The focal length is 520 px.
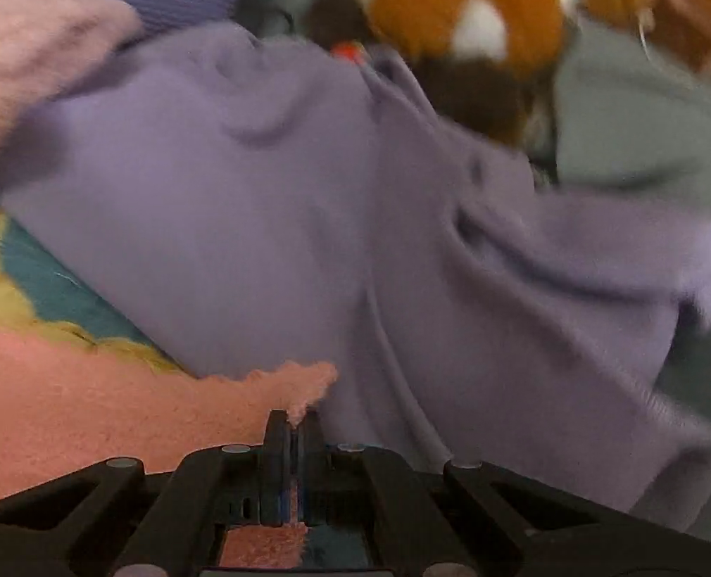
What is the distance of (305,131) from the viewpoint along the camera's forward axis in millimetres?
253

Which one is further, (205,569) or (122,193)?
(122,193)

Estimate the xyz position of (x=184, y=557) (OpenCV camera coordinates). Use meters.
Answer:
(-0.021, 0.034, 0.058)

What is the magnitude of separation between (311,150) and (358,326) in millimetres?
98

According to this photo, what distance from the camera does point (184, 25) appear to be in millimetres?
377

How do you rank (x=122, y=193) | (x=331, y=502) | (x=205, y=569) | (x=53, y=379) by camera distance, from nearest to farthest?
(x=205, y=569) → (x=331, y=502) → (x=53, y=379) → (x=122, y=193)

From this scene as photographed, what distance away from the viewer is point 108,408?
0.505ft

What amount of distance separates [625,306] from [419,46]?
0.217 m

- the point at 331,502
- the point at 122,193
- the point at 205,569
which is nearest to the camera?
the point at 205,569

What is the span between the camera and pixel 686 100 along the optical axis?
0.267 meters

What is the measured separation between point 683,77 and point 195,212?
0.366 meters

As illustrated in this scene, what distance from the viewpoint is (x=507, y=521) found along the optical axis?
0.228 feet

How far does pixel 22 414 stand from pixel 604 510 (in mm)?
172

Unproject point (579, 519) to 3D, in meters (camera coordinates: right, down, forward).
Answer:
(0.036, 0.035, 0.070)

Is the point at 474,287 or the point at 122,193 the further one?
the point at 122,193

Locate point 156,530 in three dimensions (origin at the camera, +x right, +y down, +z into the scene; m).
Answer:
(-0.027, 0.034, 0.063)

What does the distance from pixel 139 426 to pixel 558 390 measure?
127 millimetres

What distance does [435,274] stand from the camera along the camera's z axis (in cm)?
18.6

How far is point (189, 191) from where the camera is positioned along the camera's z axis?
23.0 centimetres

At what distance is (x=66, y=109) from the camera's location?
244 mm

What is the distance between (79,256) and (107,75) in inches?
5.92

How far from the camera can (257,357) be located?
0.194 m

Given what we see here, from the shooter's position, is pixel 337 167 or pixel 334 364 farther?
pixel 337 167
